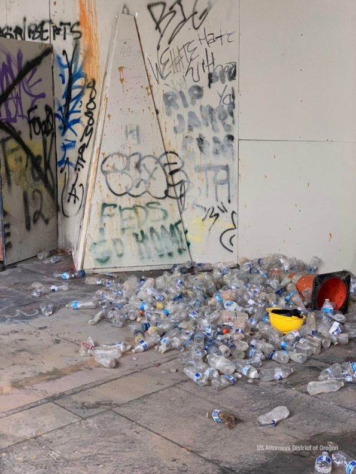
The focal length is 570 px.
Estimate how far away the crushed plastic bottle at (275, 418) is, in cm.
351.0
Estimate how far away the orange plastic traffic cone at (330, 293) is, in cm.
546.9
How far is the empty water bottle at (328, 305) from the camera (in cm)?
523.8
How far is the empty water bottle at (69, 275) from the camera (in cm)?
671.1
